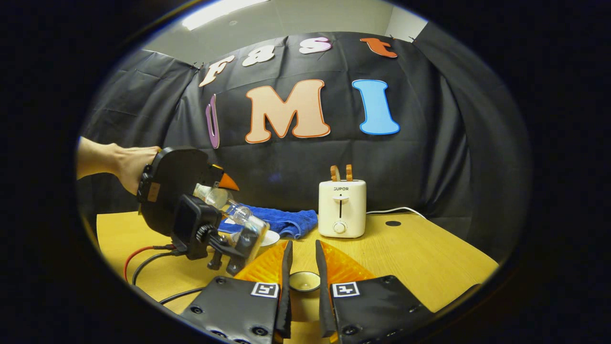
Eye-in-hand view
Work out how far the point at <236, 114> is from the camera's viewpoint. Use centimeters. 65.3 centimeters
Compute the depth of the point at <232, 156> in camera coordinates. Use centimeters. 68.5 centimeters
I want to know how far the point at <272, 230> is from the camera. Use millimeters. 391 millimeters
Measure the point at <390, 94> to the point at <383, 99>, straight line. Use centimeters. 5.3 centimeters
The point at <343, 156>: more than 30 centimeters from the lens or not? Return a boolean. true
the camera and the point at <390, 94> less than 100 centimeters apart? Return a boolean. true
